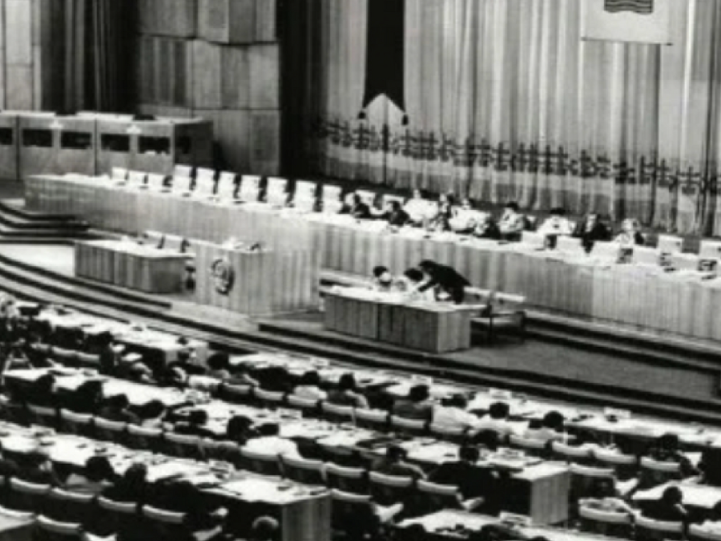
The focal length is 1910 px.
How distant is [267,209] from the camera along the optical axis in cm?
2346

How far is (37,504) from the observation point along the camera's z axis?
13.0 m

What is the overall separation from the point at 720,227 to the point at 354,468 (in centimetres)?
1233

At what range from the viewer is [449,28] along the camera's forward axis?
94.4 ft

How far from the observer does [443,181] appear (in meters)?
28.5

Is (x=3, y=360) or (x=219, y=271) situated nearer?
(x=3, y=360)

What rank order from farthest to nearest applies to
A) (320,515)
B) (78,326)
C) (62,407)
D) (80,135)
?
1. (80,135)
2. (78,326)
3. (62,407)
4. (320,515)

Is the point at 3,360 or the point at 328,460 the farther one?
the point at 3,360

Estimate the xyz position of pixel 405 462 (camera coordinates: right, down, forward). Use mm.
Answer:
(318, 1365, 13639)

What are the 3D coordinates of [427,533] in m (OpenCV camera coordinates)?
(0.41, 1.59, 11.60)

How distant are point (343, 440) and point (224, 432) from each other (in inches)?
37.7

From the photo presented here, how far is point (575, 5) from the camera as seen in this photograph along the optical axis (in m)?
26.9

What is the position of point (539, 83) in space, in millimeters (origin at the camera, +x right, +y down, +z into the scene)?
(2579, -2682, 27512)

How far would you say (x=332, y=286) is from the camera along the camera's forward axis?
859 inches

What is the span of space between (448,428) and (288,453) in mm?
1724

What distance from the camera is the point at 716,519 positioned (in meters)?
12.3

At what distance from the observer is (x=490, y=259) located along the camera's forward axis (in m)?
20.8

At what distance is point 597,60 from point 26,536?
656 inches

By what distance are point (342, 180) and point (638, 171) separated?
568 cm

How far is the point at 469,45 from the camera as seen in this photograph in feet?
93.6

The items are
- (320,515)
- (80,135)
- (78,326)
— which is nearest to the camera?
(320,515)

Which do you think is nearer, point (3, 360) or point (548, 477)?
point (548, 477)

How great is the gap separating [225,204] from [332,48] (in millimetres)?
7552
